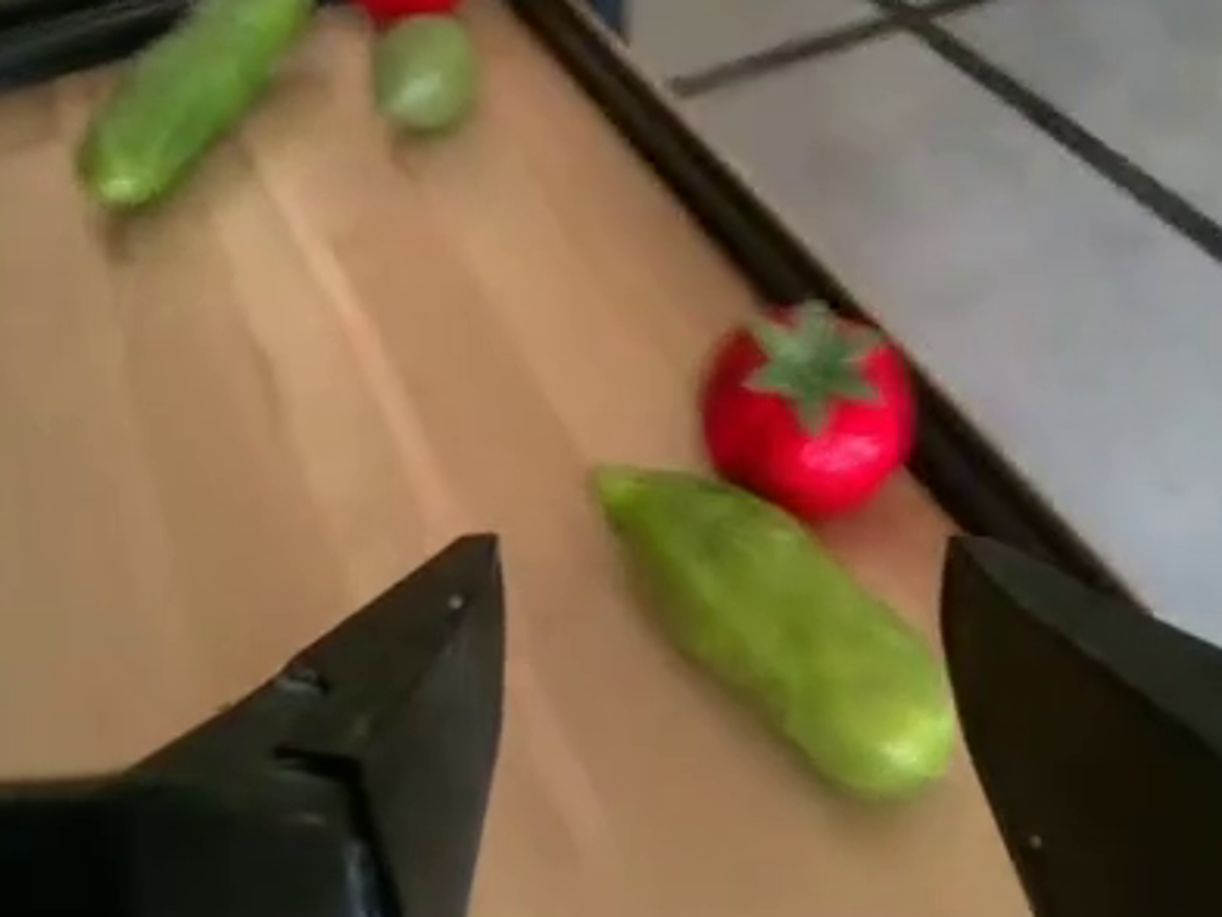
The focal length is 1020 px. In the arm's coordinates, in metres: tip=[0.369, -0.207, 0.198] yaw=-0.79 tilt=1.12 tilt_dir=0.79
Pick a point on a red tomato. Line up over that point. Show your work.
Red tomato: at (805, 397)
Going straight down, the gripper lands: below the picture
Error right in the picture ~ 0.041 m
Error up in the picture ~ 0.155 m
Picture right, in the arm's axes = (cos(yaw), sin(yaw)) = (cos(-0.79), sin(-0.79)) = (0.704, -0.710)
Picture up, in the arm's axes = (-sin(yaw), cos(yaw)) = (0.710, 0.704)
Move = error right * picture right + error up * picture up = 0.041 * (0.704, -0.710) + 0.155 * (0.710, 0.704) = (0.139, 0.080) m
Goal = tip + move = (0.369, -0.207) + (0.139, 0.080) = (0.508, -0.127) m
Distance to move = sqrt(0.139**2 + 0.080**2) = 0.160 m
Lined up to begin with (within 0.02 m)? 0.160 >= 0.02, so no
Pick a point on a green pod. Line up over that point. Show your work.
Green pod: at (771, 616)
Going straight down, the gripper lands: below the picture
Error right in the picture ~ 0.027 m
Error up in the picture ~ 0.091 m
Picture right, in the arm's axes = (cos(yaw), sin(yaw)) = (cos(-0.79), sin(-0.79)) = (0.704, -0.710)
Picture up, in the arm's axes = (-sin(yaw), cos(yaw)) = (0.710, 0.704)
Move = error right * picture right + error up * picture up = 0.027 * (0.704, -0.710) + 0.091 * (0.710, 0.704) = (0.084, 0.045) m
Goal = tip + move = (0.369, -0.207) + (0.084, 0.045) = (0.453, -0.162) m
Distance to move = sqrt(0.084**2 + 0.045**2) = 0.095 m
Lined up to begin with (within 0.02 m)? 0.095 >= 0.02, so no
